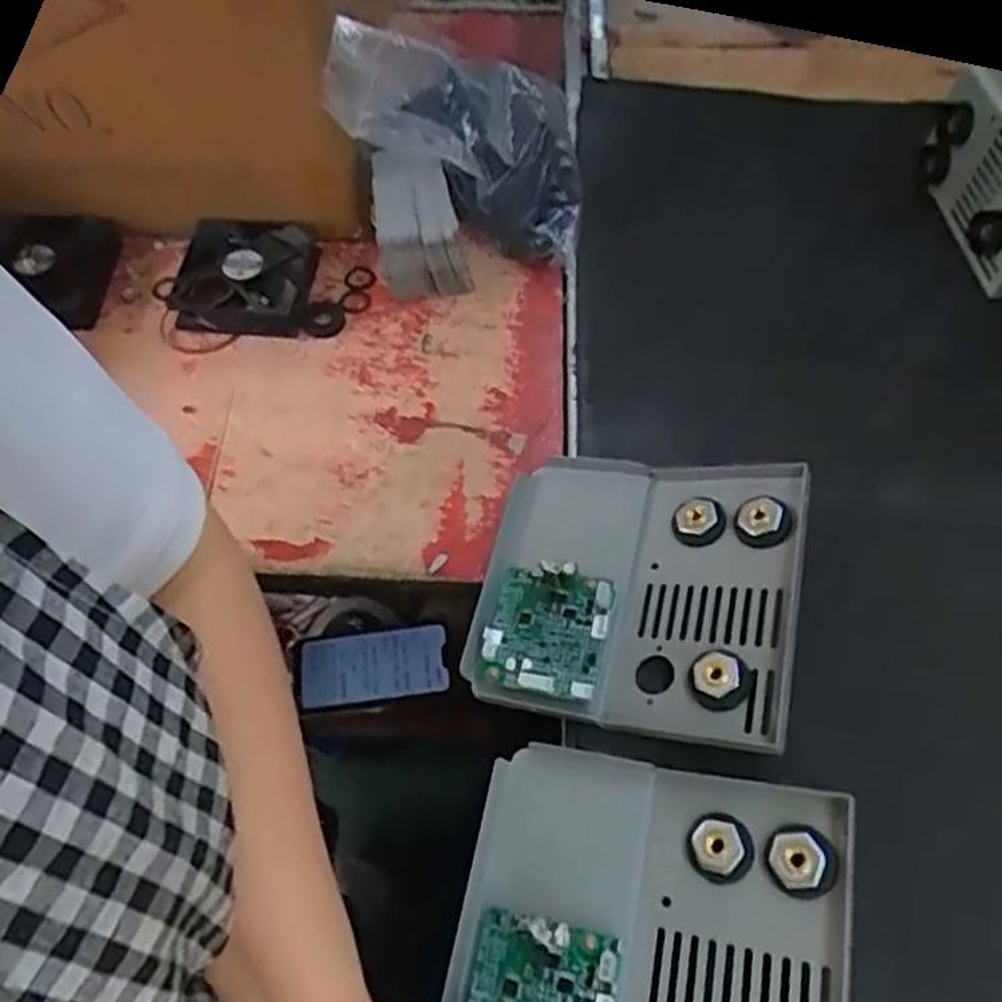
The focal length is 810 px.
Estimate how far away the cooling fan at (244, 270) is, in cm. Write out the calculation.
Edges: (176, 276), (315, 275)
True span across the line of sight ≈ 10.4 cm
Apparent span = sqrt((315 - 176)^2 + (276 - 275)^2) = 139 px
Distance = focal length * true span / apparent span = 810 * 10.4 / 139 = 60.6 cm
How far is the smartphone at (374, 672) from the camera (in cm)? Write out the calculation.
Edges: (299, 678), (443, 659)
True span across the line of sight ≈ 14.3 cm
Apparent span = sqrt((443 - 299)^2 + (678 - 659)^2) = 145 px
Distance = focal length * true span / apparent span = 810 * 14.3 / 145 = 79.9 cm
